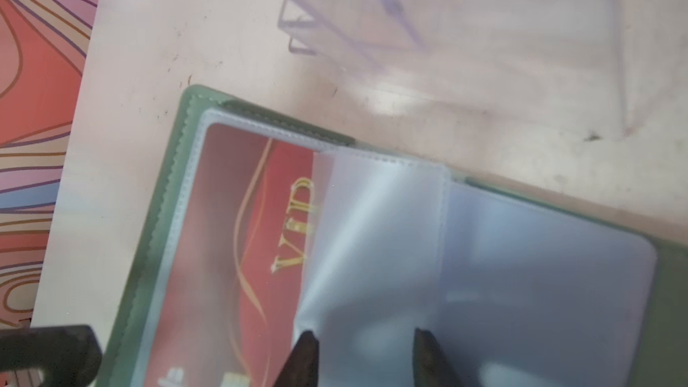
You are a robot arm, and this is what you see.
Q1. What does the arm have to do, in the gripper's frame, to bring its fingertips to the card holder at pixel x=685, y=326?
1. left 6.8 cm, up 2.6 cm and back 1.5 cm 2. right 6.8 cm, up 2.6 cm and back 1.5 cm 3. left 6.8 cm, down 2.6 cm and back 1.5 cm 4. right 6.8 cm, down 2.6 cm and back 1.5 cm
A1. 2

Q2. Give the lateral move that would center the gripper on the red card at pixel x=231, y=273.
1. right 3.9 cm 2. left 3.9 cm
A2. 2

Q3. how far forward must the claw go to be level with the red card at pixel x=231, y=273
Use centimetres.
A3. 1.9 cm

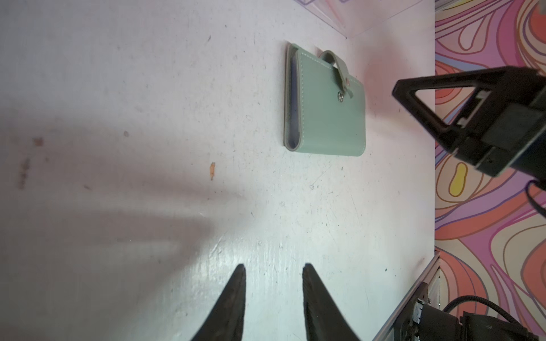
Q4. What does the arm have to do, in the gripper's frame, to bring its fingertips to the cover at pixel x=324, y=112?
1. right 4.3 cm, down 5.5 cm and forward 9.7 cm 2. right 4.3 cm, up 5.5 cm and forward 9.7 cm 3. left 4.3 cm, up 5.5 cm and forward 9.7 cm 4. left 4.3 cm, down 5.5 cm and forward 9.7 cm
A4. 2

